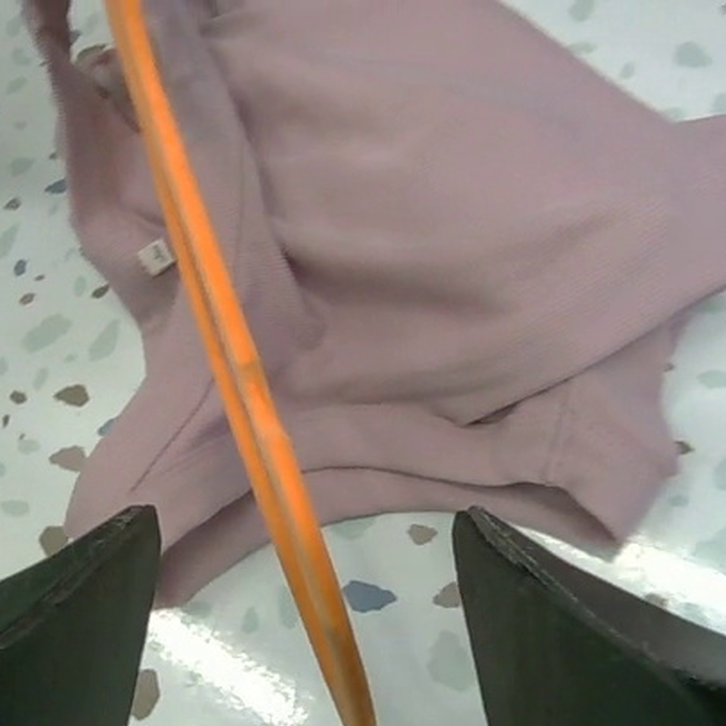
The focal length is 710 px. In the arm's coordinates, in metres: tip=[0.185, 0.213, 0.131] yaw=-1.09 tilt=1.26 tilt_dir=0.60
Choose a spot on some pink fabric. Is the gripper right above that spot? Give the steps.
Pink fabric: at (471, 240)
Where the gripper would land: (413, 599)
Offset right in the picture ~ 0.035 m
Offset up in the picture ~ 0.117 m
Picture right, in the arm's axes = (cos(yaw), sin(yaw)) = (cos(-1.09), sin(-1.09)) = (0.462, -0.887)
Picture up, in the arm's axes = (-sin(yaw), cos(yaw)) = (0.887, 0.462)
Move = offset right * picture right + offset up * picture up = 0.035 * (0.462, -0.887) + 0.117 * (0.887, 0.462) = (0.120, 0.023) m
Goal = tip + move = (0.185, 0.213) + (0.120, 0.023) = (0.305, 0.236) m
Length of the move = sqrt(0.120**2 + 0.023**2) = 0.122 m
Lined up (within 0.02 m)? 0.122 >= 0.02, so no
